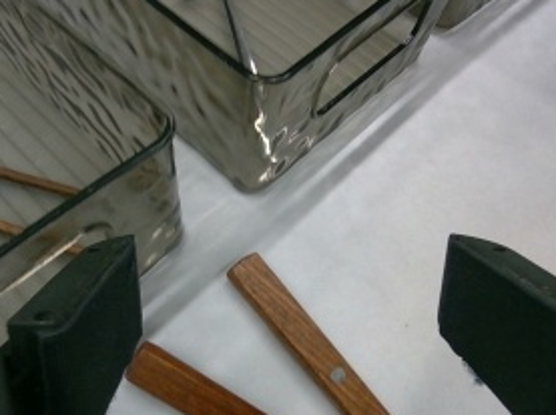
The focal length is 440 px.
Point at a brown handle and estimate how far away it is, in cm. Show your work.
Position in the image: (251, 275)
Edge pixels: (311, 371), (336, 351)
Span in pixels = √((336 − 311)² + (371 − 351)²) = 32 px
True span ≈ 1.3 cm
Distance = focal length × true span ÷ span in pixels = 440 × 1.3 ÷ 32 = 17.9 cm
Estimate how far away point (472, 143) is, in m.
0.239
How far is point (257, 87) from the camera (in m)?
0.146
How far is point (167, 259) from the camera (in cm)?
19.5
